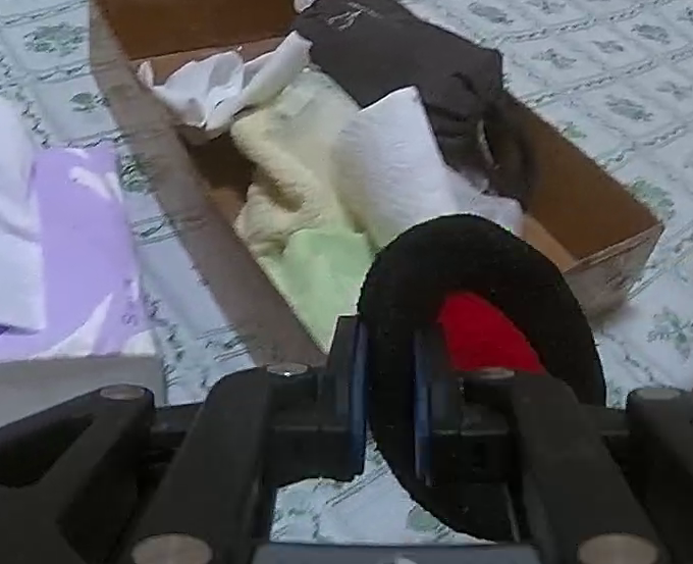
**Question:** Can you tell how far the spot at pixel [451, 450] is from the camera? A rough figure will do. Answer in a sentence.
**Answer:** The spot at pixel [451, 450] lies at roughly 101 mm from the camera.

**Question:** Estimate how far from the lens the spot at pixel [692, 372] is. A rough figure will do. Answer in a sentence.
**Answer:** The distance from the camera to the spot at pixel [692, 372] comes out to 407 mm.

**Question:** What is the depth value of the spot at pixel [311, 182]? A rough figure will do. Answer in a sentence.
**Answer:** The spot at pixel [311, 182] lies at roughly 390 mm from the camera.

